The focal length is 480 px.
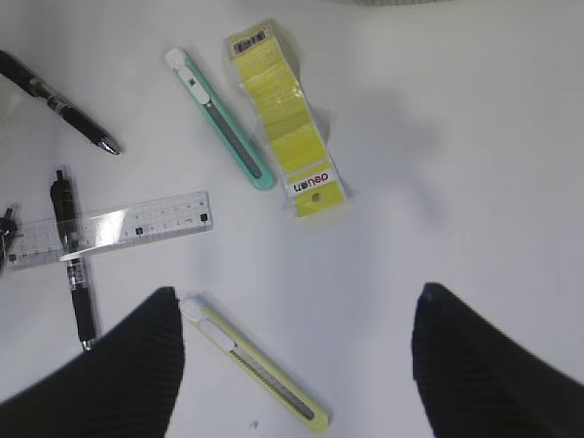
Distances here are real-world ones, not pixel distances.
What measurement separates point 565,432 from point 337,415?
0.949ft

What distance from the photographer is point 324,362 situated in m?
0.33

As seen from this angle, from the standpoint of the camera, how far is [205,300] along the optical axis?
1.161 ft

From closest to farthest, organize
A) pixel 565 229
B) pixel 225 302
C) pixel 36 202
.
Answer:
pixel 565 229 < pixel 225 302 < pixel 36 202

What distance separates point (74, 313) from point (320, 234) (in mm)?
200

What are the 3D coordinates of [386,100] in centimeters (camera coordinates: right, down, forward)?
(6.7, -8.3, 33.3)

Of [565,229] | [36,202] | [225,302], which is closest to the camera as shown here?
[565,229]

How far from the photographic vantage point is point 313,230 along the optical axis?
340 mm

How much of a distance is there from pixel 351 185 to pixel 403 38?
11.0 cm

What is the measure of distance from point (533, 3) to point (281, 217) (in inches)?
8.85

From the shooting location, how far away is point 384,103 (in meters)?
0.33

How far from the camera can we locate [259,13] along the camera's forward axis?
13.97 inches

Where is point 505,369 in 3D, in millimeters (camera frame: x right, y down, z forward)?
(35, 25, 80)

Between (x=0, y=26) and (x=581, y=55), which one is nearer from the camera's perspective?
(x=581, y=55)

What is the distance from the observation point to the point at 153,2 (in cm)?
37.3

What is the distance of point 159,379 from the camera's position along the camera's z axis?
10.4cm

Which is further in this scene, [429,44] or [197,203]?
[197,203]

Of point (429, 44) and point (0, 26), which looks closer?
point (429, 44)

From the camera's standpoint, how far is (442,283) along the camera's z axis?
0.32 meters

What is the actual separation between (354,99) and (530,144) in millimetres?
121

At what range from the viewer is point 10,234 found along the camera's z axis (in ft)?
1.26

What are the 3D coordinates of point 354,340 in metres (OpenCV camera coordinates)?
(0.043, 0.083, 0.331)

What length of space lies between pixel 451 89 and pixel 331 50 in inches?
3.51
